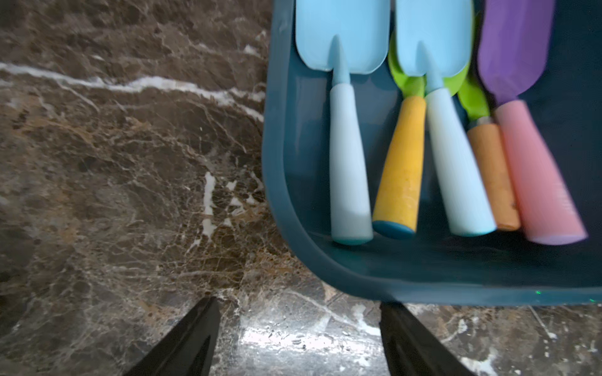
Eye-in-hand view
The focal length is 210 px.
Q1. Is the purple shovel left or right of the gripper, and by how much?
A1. 188 millimeters right.

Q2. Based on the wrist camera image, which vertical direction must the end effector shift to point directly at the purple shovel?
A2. Up.

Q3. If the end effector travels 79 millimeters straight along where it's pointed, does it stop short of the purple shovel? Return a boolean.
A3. True

